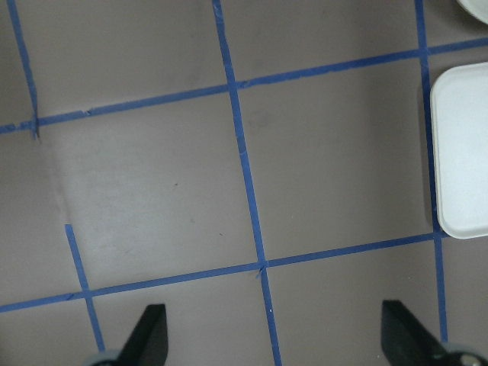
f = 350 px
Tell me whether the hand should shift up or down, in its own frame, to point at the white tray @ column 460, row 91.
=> Up.
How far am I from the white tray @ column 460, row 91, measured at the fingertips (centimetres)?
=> 41.7 cm.
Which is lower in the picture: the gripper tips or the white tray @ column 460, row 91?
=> The gripper tips.
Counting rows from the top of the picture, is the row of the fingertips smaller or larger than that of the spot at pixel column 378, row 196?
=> Larger.
